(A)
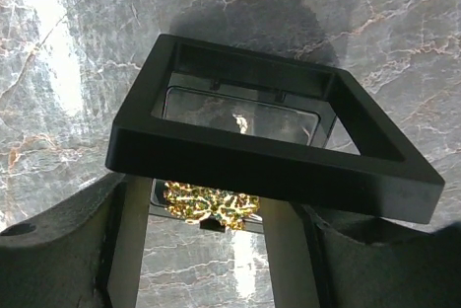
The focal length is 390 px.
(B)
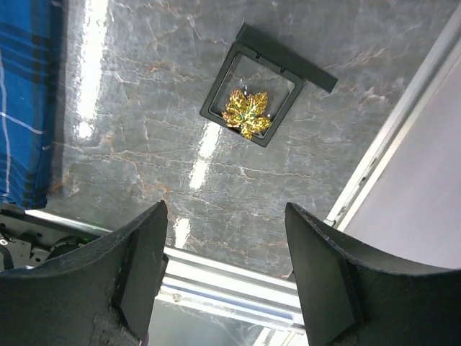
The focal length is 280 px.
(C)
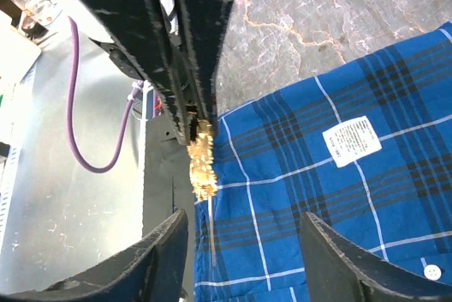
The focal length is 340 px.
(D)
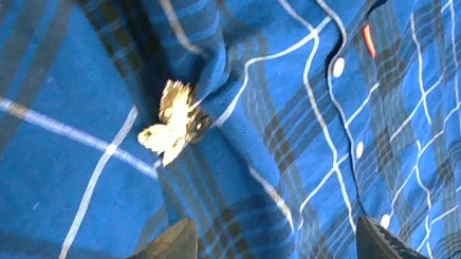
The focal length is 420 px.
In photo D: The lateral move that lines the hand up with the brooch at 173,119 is 0.047 m to the left.
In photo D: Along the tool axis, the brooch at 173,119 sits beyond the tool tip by 0.058 m.
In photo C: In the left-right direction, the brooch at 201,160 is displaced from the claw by 0.018 m to the left.
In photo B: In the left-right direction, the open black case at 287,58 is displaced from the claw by 0.051 m to the right.
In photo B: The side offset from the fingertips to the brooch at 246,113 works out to 0.018 m to the right.
